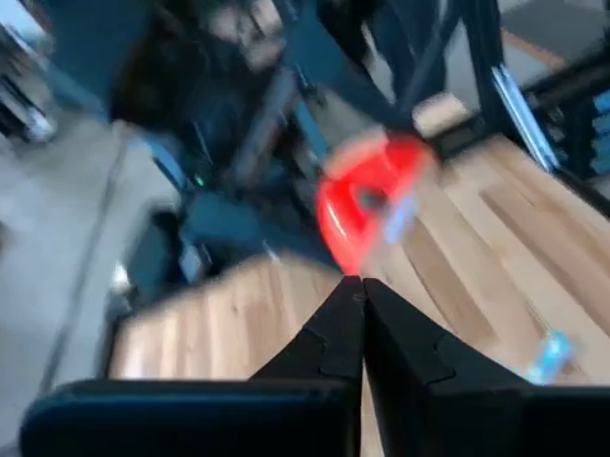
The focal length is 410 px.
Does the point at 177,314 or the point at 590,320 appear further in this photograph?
the point at 177,314

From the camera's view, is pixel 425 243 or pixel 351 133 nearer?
pixel 425 243

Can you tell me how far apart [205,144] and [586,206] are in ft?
1.598

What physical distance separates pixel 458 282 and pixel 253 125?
15.09 inches

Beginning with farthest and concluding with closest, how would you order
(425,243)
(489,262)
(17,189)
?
(17,189) → (425,243) → (489,262)

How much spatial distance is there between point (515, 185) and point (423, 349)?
22.24 inches

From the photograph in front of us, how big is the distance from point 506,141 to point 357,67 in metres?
0.544

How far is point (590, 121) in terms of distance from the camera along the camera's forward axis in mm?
632

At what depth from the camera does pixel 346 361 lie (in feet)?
0.210

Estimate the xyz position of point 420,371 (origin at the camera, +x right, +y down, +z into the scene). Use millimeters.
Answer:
(17, 22, 61)

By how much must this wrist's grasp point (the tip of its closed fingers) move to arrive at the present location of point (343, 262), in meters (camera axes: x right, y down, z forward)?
(0.000, -0.008, 0.043)

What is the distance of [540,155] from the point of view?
1.835 ft

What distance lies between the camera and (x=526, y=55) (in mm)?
2241

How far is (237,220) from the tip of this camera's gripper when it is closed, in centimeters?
9.1

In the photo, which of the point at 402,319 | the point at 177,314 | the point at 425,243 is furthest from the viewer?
the point at 177,314

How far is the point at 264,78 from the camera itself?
19.0 cm

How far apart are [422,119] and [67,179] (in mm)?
4241

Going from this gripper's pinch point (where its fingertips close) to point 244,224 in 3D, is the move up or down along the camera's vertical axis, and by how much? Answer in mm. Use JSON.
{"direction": "up", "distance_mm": 22}

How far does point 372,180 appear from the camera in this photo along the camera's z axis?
0.143 m

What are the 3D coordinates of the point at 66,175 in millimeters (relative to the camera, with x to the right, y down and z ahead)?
(-2397, -532, 4230)

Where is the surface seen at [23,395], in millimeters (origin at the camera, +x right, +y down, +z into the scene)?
(-1457, 866, 2168)

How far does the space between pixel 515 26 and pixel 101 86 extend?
298.8cm

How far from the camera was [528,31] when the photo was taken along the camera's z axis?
7.878 feet

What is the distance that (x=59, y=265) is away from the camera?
118.09 inches

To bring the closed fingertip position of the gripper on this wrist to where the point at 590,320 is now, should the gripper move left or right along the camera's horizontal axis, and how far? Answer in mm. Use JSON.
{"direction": "right", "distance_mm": 273}

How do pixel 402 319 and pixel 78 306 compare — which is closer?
pixel 402 319

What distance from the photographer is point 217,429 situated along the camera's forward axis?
36 millimetres
